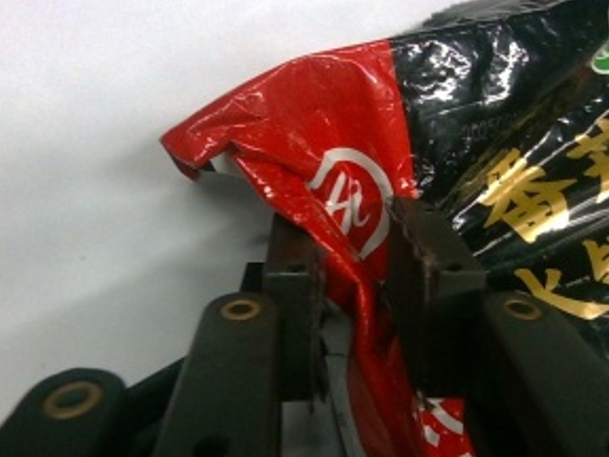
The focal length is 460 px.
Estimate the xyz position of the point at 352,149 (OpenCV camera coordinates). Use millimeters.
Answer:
(9, -15, 87)

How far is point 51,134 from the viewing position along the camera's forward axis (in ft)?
0.379

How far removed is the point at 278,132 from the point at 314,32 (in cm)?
6.5

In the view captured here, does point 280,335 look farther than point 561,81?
No

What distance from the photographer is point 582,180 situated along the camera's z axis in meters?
0.091

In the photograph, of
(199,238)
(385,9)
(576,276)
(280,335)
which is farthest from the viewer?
(385,9)

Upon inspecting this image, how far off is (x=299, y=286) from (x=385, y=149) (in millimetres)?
33

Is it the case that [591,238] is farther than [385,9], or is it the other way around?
[385,9]

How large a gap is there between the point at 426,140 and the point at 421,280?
0.030 meters

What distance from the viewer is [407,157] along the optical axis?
8.9 centimetres

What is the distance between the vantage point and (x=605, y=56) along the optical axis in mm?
98

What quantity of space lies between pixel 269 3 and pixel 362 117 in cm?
7.2

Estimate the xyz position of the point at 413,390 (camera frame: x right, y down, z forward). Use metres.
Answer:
(0.019, 0.029, 0.081)

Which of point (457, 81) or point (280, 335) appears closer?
point (280, 335)

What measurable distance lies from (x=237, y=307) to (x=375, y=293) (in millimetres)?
30

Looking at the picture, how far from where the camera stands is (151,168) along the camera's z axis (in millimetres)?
116

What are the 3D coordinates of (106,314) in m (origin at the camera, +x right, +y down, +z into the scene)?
(-0.045, 0.019, 0.104)

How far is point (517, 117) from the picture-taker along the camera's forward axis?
9.4 centimetres

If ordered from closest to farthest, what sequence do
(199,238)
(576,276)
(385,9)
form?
(576,276) → (199,238) → (385,9)

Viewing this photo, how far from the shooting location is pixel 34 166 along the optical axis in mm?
112

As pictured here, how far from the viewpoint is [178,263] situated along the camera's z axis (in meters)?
0.110

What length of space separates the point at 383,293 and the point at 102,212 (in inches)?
2.75

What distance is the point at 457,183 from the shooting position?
0.092 metres
